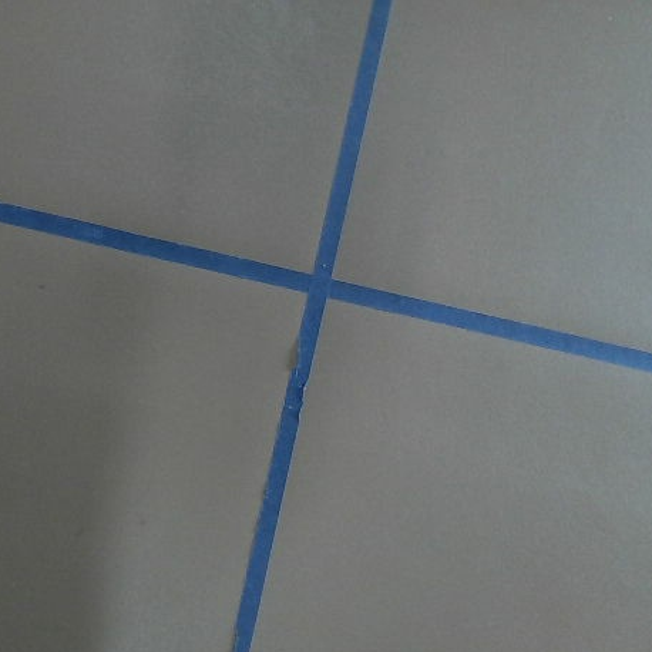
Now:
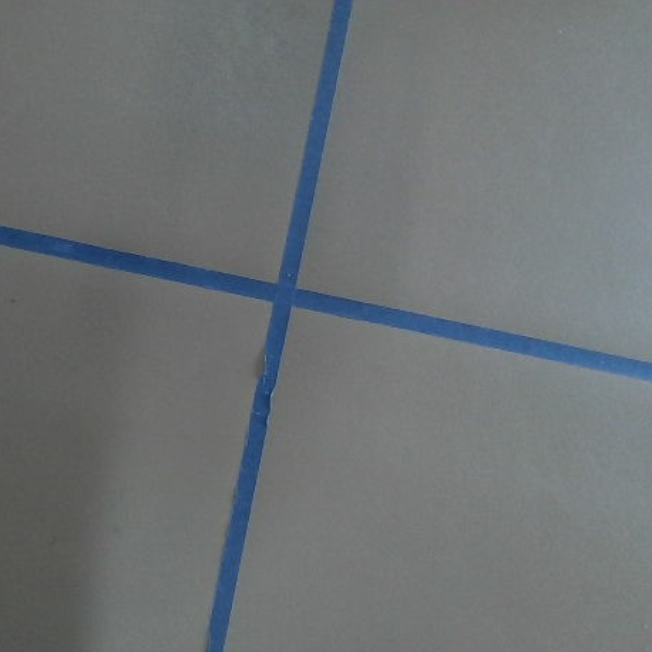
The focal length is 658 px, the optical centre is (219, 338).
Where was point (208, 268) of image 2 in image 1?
[242, 257]
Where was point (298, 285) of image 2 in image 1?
[333, 276]
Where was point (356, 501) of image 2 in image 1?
[389, 499]
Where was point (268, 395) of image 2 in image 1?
[300, 388]
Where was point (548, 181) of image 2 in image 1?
[594, 173]
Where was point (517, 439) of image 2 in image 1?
[555, 438]
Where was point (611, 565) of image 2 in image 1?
[648, 570]
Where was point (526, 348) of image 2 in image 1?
[566, 345]
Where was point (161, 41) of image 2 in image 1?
[198, 21]
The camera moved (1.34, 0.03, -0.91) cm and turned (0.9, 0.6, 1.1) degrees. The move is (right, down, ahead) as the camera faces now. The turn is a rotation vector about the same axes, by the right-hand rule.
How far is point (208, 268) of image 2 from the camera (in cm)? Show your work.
Match in image 1: (242, 257)
Lens distortion: small
Corrected for the turn = (242, 257) rotated by (-0.9, -0.6, -1.1) degrees = (234, 267)
Shift in x = 234 - 208 = 26 px
Pixels from centre = 234 - 219 = 15 px
Depth = (focal length * move right - pixels from centre * move ahead) / shift = (658 * 1.34 - 15 * (-0.91)) / 26 = (881.72 - (-13.65)) / 26 = 895.37 / 26 = 34.4 cm
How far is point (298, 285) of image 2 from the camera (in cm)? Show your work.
Match in image 1: (333, 276)
Lens distortion: small
Corrected for the turn = (333, 276) rotated by (-0.9, -0.6, -1.1) degrees = (325, 284)
Shift in x = 325 - 298 = 27 px
Pixels from centre = 325 - 219 = 106 px
Depth = (focal length * move right - pixels from centre * move ahead) / shift = (658 * 1.34 - 106 * (-0.91)) / 27 = (881.72 - (-96.46)) / 27 = 978.18 / 27 = 36.2 cm
